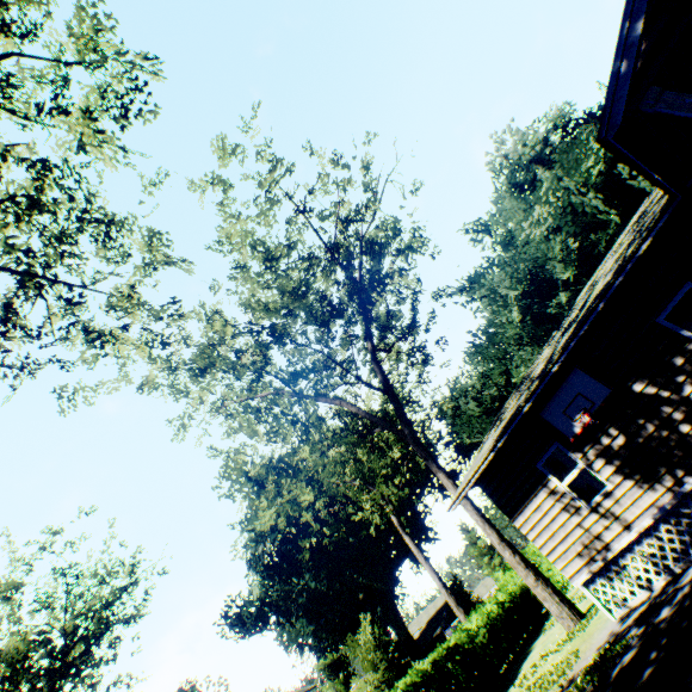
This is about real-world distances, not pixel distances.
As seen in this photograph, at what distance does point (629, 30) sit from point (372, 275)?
17.7 meters

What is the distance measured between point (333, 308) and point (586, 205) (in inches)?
844

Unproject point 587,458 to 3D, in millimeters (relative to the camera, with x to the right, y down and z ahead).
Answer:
(6416, 2988, 10399)

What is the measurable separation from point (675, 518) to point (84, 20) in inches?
825

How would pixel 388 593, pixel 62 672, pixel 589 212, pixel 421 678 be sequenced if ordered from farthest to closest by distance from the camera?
pixel 388 593 > pixel 62 672 > pixel 589 212 > pixel 421 678

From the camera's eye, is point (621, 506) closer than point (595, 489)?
Yes

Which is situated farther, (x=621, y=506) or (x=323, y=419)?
(x=323, y=419)

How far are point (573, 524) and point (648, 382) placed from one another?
175 inches

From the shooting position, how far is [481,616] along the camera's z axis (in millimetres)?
19401

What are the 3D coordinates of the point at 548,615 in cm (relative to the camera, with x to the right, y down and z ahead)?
(1144, 1525, 2226)

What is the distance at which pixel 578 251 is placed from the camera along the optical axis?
1149 inches

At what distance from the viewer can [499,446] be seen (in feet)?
36.0

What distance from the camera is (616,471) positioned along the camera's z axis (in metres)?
9.93

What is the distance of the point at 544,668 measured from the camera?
12095 mm

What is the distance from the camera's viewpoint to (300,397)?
69.4 ft

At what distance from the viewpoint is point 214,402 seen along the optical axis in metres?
23.1

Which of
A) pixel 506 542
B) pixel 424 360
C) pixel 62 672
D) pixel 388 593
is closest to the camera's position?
pixel 506 542

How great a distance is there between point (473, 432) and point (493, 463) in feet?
156

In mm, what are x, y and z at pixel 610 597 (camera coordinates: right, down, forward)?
(6933, 6593, 10349)

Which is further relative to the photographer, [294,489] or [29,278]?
[294,489]

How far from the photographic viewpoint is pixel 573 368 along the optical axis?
10134 mm

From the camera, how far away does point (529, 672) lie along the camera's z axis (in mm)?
13297

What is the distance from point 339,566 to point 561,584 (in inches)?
984
